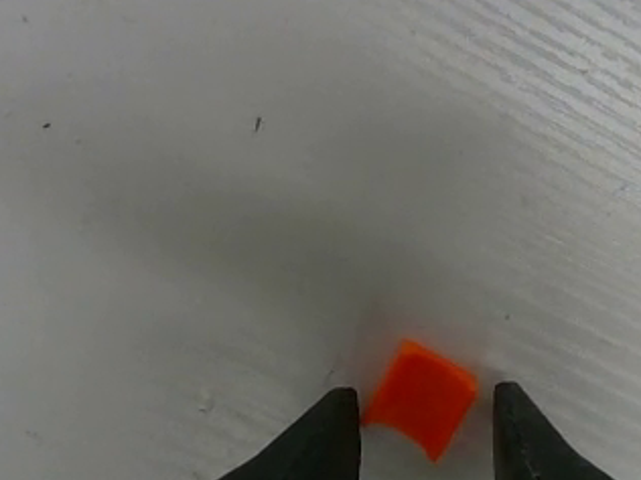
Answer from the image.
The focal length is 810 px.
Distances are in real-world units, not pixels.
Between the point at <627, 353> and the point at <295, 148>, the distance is 7.1 cm.
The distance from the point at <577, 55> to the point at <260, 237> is 6.5 cm.
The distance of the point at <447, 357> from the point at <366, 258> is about 2.4 cm.
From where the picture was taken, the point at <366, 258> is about 14.7 cm away.
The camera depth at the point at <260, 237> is 14.9 cm.
